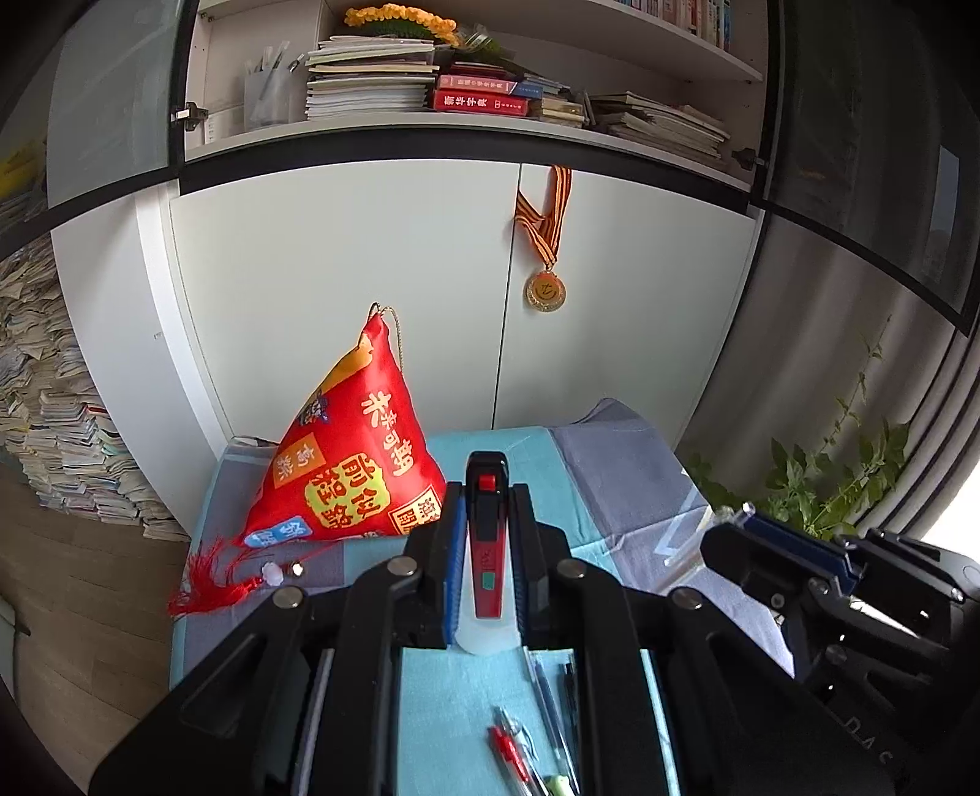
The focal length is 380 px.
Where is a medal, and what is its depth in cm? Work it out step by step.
Position in the image: (546, 291)
Endpoints: (530, 276), (558, 308)
Size in the image = √((558 − 530)² + (308 − 276)²) = 43 px
True size ≈ 6.6 cm
Distance from the camera = focal length × true size / size in the image = 380 × 6.6 / 43 = 58.3 cm
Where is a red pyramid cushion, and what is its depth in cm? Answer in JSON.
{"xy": [350, 466], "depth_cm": 25.9}
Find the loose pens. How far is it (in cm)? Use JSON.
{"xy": [552, 717], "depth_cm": 20.8}
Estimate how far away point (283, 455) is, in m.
0.257
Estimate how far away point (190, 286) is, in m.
0.417
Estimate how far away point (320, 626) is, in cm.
6.3
